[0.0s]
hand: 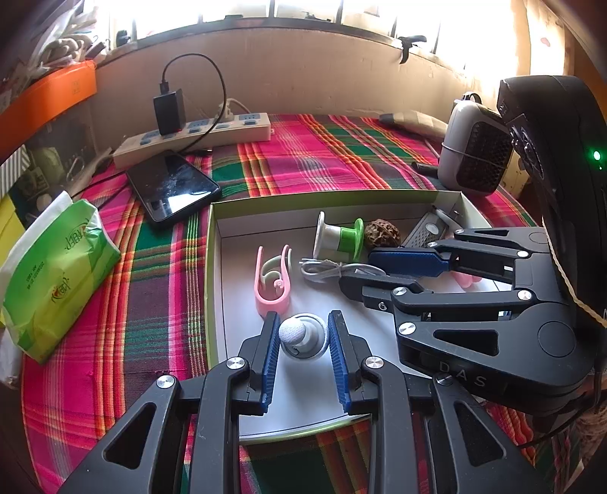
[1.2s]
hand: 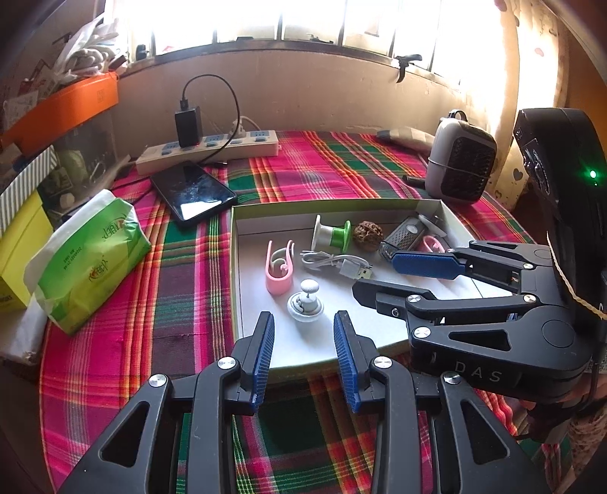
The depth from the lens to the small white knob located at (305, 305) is 15.7 cm.
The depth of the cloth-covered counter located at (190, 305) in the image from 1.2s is 17.2 cm.
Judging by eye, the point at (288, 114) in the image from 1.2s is 46.7 cm from the camera.
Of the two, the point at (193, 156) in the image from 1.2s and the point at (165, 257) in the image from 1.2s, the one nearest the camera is the point at (165, 257) in the image from 1.2s.
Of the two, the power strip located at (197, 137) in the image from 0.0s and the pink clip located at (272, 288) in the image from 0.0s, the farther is the power strip.
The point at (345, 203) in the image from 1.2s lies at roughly 22.6 cm from the camera.
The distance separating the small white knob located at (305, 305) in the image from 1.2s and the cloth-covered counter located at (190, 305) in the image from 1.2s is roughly 9.5 cm.
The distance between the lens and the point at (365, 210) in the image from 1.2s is 23.8 cm.
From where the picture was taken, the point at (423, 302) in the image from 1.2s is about 10.2 cm away.
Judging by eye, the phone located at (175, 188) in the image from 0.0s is 20.9 cm from the camera.
